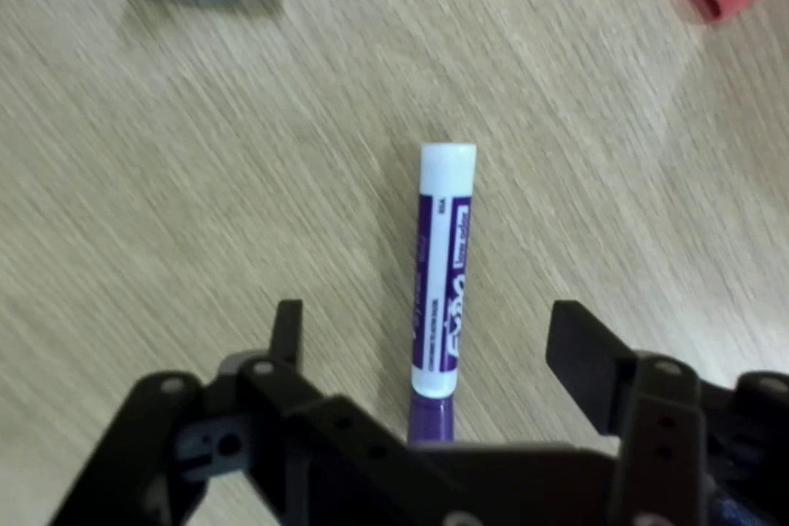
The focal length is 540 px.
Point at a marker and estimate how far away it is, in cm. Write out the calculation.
Pixel: (440, 277)
Endpoints: (416, 292), (463, 294)
Size in pixels = √((463 - 416)² + (294 - 292)²) = 47 px
Physical size ≈ 1.6 cm
Depth = focal length · physical size / size in pixels = 540 · 1.6 / 47 = 18.4 cm
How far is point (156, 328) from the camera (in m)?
0.198
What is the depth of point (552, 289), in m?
0.204
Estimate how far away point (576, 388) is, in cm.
14.6
